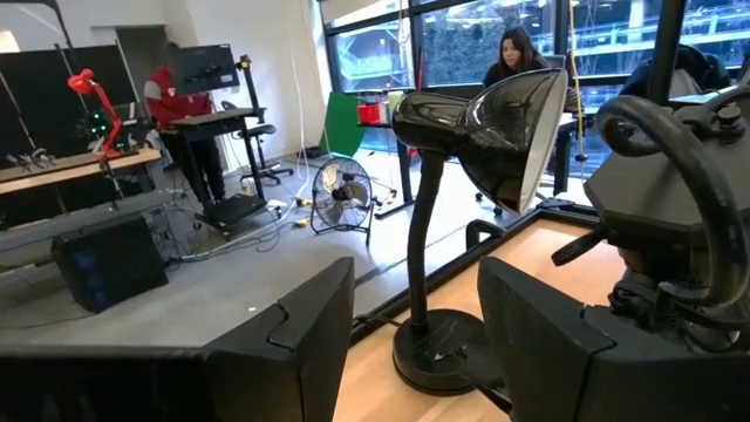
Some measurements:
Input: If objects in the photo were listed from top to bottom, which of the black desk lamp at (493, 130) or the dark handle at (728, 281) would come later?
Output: the dark handle
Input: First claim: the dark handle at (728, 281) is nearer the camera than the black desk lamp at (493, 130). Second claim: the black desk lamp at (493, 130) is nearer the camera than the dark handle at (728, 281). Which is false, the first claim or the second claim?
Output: the second claim
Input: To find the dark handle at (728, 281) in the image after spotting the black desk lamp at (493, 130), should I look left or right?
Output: right
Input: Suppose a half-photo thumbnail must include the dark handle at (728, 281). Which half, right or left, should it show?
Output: right
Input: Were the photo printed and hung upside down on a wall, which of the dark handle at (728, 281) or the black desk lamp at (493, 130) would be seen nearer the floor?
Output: the black desk lamp
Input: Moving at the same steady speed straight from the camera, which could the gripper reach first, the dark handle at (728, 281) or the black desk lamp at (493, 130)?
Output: the dark handle
